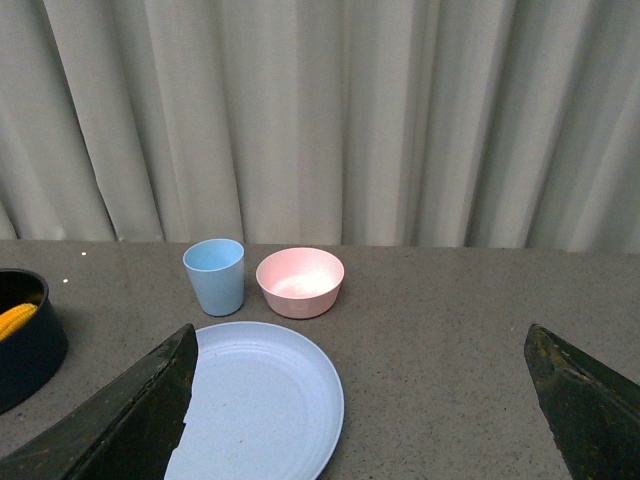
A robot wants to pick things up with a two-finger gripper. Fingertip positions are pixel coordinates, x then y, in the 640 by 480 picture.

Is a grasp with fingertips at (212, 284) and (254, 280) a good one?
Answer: No

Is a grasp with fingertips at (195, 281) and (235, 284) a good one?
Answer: No

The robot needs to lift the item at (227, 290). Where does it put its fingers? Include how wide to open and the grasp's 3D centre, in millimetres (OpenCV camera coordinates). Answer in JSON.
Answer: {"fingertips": [[182, 291], [253, 277]], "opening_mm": 89, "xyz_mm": [-129, 51, 507]}

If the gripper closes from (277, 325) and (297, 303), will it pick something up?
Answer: Yes

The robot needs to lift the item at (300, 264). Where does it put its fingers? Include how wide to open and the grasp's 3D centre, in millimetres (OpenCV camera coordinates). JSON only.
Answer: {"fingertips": [[316, 291], [358, 290]], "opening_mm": 58, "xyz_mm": [24, 65, 553]}

